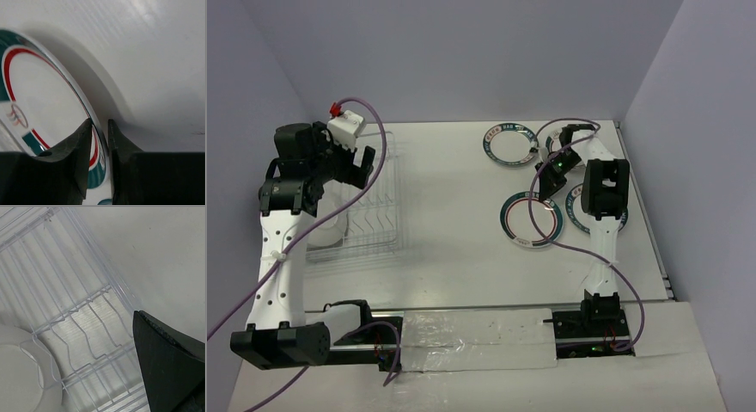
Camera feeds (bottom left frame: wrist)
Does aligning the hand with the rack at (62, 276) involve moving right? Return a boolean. False
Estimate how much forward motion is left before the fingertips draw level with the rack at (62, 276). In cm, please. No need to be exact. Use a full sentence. To be level with the rack at (62, 276), the gripper must still advance 23 cm.
